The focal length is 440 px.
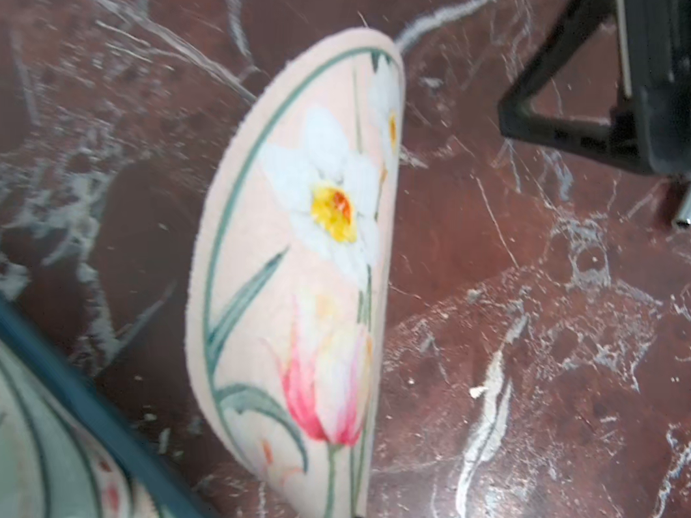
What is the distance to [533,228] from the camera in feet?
0.94

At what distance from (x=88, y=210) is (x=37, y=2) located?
5.76 inches

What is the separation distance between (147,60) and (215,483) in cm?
25.3

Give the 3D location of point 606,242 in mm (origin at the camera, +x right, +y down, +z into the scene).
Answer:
(168, -9, 289)

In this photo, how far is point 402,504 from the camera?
0.24 meters

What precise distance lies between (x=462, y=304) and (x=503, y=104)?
4.67 inches

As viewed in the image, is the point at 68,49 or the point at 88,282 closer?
the point at 88,282

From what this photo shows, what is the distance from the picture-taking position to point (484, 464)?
24.7 centimetres

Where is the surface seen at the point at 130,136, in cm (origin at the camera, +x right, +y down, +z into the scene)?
(-13.7, -7.2, 28.0)

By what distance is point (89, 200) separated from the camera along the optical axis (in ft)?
0.88

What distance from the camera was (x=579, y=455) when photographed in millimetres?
252

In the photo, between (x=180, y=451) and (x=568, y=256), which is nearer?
(x=180, y=451)

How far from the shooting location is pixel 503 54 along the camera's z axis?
32.1cm

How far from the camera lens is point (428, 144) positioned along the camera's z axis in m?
0.30

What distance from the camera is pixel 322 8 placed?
1.042 ft

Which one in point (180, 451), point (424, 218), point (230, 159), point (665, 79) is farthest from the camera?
point (424, 218)

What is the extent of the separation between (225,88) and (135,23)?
76 millimetres

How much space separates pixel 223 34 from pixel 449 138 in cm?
16.8

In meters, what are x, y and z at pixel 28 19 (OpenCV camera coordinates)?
(-0.211, -0.148, 0.295)

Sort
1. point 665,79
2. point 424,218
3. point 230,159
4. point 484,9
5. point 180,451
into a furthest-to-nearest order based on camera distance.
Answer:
point 484,9 > point 424,218 > point 180,451 > point 665,79 > point 230,159

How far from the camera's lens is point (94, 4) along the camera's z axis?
0.30 metres

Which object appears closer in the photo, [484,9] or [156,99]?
[156,99]

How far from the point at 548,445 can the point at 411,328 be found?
3.98 inches
